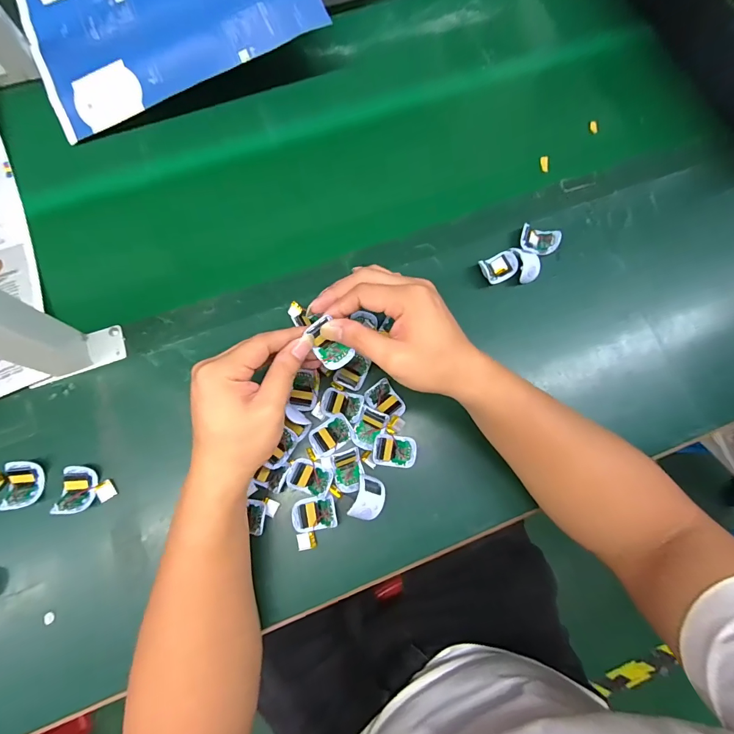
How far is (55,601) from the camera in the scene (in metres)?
0.351

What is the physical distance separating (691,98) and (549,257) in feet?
1.136

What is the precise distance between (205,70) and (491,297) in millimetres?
465

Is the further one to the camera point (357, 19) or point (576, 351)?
point (357, 19)

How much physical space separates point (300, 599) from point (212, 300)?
1.060 ft

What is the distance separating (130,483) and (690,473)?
1423mm

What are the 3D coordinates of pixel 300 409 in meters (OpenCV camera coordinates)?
(-0.067, 0.043, 0.381)

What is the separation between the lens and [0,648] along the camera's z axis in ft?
1.120

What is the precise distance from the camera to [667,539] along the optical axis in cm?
30.5

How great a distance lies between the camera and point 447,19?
2.125 ft

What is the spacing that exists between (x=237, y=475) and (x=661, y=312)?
482 millimetres

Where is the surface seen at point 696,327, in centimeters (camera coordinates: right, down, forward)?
(37.6, -4.6, 43.4)

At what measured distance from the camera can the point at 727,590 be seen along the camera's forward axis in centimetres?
24.8

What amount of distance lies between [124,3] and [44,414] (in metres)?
0.542

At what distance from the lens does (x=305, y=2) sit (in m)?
0.485

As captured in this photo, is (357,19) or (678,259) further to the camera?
(357,19)

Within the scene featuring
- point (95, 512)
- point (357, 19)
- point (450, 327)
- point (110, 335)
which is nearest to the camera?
point (450, 327)

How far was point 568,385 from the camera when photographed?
41.5cm

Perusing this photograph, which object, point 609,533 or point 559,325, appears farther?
point 559,325

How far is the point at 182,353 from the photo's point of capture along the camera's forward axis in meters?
0.402

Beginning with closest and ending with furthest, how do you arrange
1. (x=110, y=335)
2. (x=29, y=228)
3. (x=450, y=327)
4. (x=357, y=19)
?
1. (x=450, y=327)
2. (x=110, y=335)
3. (x=29, y=228)
4. (x=357, y=19)

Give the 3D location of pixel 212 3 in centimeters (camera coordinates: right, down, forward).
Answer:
(-19.9, -46.9, 49.1)

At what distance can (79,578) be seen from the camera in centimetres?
35.6
